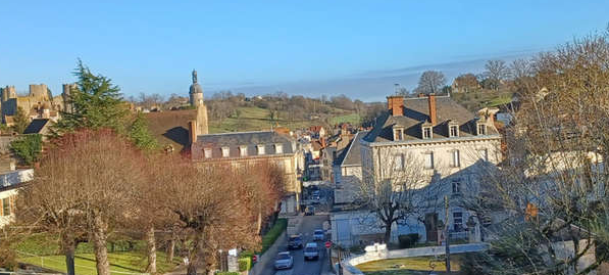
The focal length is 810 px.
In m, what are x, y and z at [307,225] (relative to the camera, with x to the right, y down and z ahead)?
(0.32, 8.02, 73.85)

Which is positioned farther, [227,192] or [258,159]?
[258,159]

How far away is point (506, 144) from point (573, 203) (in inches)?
798

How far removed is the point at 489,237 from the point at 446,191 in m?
22.0

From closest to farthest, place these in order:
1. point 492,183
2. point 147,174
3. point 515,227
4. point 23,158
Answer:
point 515,227
point 492,183
point 147,174
point 23,158

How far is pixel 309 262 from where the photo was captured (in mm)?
54628

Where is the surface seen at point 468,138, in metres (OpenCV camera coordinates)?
(10.91, 0.07, 53.13)

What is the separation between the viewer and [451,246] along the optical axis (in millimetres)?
43120

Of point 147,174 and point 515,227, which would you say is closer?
point 515,227

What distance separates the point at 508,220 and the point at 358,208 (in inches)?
1187

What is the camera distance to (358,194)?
2101 inches

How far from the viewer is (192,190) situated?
34.0 m

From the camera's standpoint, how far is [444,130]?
53.5 metres

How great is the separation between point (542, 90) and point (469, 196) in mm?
7180

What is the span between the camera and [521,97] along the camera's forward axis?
4987 cm

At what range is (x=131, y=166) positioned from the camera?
42.3m

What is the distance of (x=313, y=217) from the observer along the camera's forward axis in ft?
261

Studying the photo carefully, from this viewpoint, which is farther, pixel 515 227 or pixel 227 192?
pixel 227 192

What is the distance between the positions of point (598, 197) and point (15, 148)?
46.2 m

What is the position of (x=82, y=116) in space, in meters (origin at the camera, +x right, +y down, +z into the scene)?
(-13.82, -1.33, 51.17)

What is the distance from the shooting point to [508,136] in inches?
1729

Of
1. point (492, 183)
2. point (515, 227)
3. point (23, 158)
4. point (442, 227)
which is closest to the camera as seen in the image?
point (515, 227)

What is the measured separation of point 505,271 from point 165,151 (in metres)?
45.0
